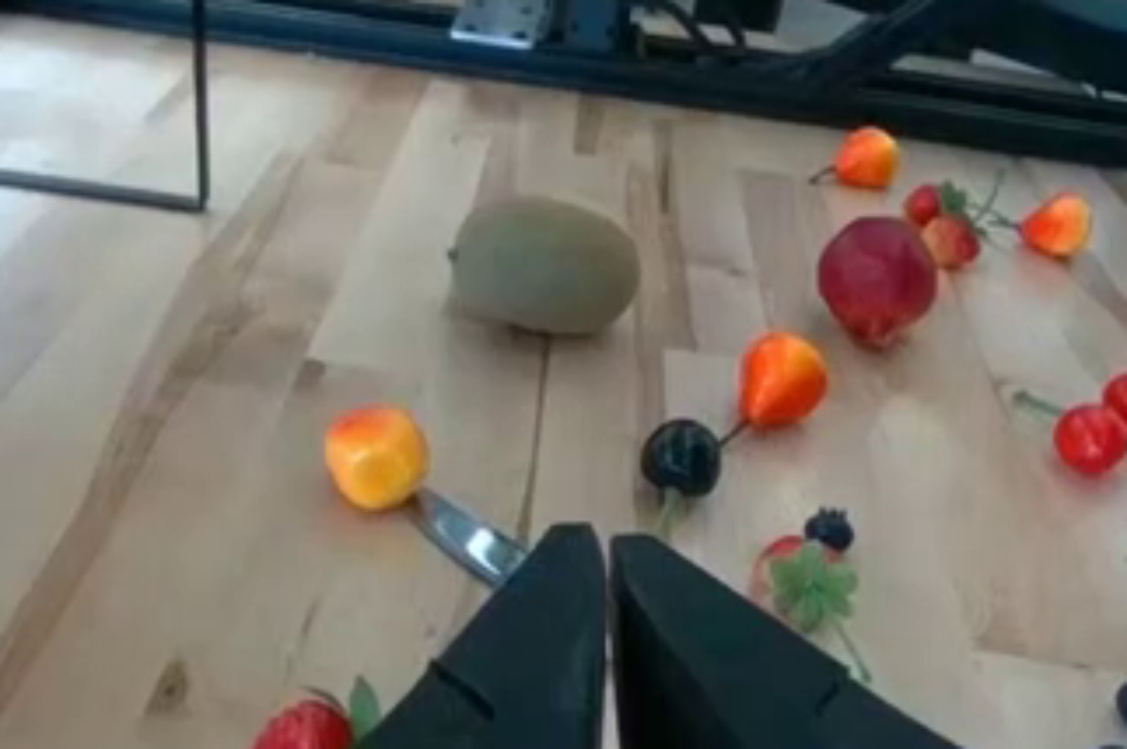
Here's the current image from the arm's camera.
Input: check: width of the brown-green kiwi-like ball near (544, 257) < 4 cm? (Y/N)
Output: N.
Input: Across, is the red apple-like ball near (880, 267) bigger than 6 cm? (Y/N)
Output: N.
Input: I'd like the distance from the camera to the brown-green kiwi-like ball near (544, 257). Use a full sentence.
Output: The camera sees the brown-green kiwi-like ball near (544, 257) at a depth of 42.1 cm.
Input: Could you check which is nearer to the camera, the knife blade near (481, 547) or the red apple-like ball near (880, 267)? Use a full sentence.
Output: Between the red apple-like ball near (880, 267) and the knife blade near (481, 547), the nearer to the camera turns out to be the knife blade.
